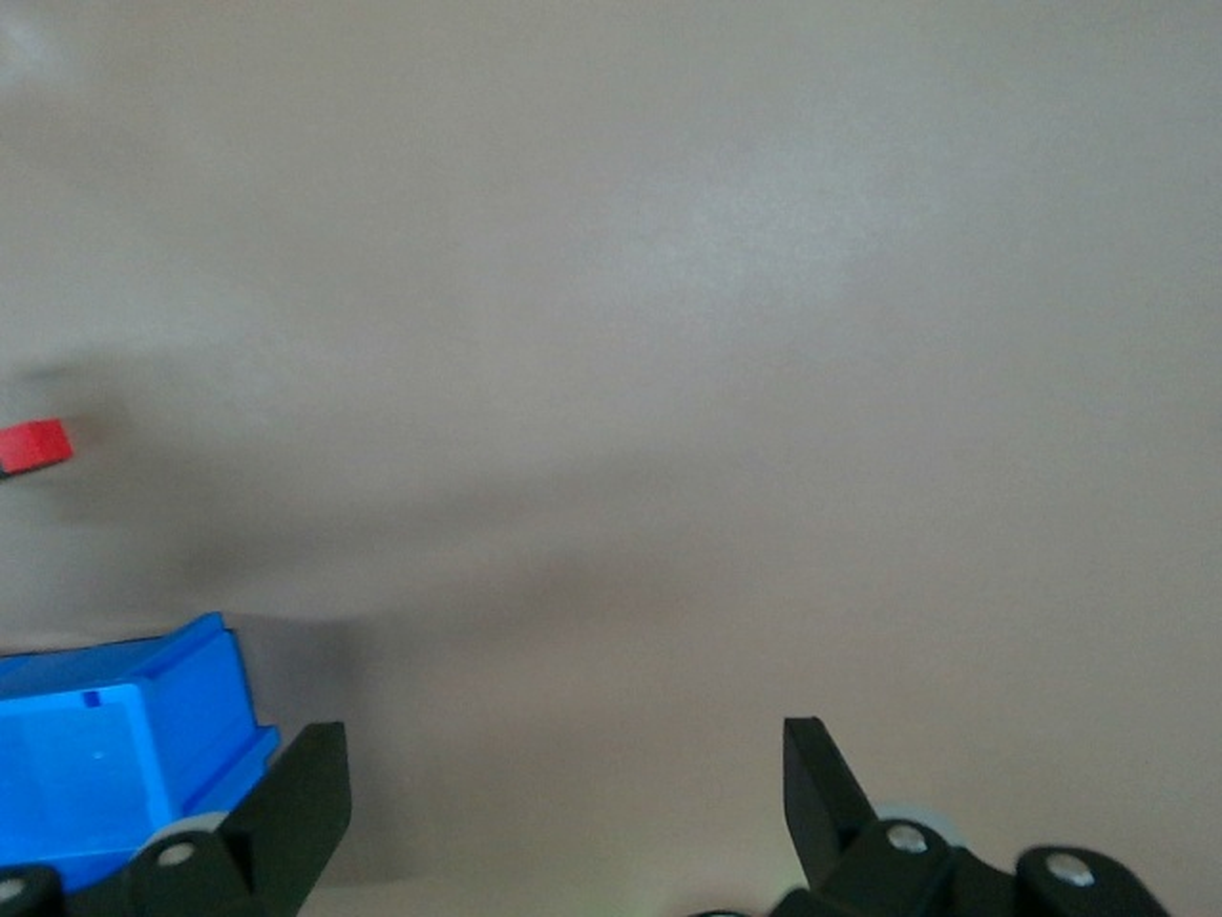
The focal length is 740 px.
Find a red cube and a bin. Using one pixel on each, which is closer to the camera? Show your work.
Red cube: at (33, 447), depth ≈ 62.4 cm
Bin: at (115, 767), depth ≈ 69.1 cm
Compare the depths: 62.4 < 69.1
Closer: red cube
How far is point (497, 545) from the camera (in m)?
0.647
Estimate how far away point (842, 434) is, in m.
0.611
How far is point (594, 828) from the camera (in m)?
0.687
